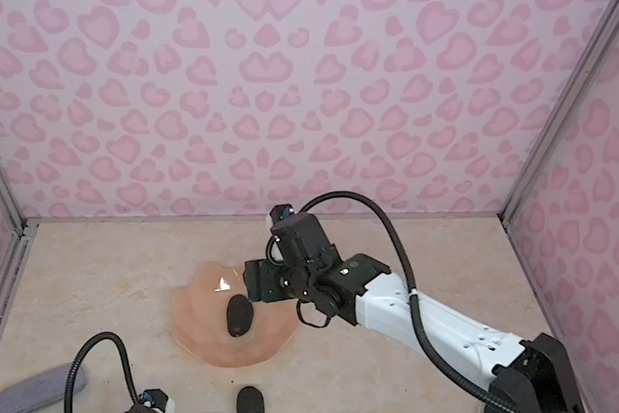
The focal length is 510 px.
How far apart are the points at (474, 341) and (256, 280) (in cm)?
35.6
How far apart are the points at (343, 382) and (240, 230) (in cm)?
43.8
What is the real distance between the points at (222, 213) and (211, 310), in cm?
31.2
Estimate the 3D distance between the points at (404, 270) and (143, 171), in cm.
72.6
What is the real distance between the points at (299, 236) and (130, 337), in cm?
50.5
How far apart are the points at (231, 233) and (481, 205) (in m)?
0.617
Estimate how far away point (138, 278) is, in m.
1.123
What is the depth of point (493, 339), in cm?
52.1
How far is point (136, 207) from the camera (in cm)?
125.2
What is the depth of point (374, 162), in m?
1.155
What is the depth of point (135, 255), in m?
1.189
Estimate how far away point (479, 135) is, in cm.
110.2
